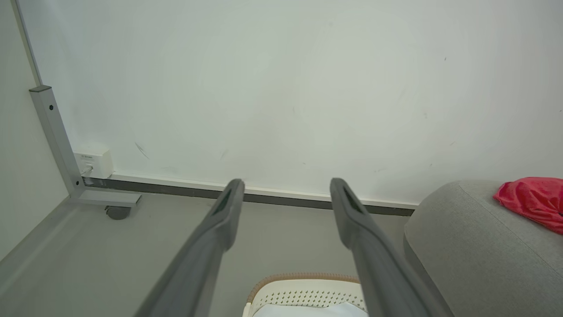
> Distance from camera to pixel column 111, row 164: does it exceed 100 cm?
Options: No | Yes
No
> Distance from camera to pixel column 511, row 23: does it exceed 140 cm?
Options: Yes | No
No
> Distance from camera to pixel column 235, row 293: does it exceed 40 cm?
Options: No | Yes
Yes
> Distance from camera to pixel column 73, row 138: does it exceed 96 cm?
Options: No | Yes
No
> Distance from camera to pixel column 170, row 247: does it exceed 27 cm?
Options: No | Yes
Yes
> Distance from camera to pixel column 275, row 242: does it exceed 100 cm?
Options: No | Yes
No
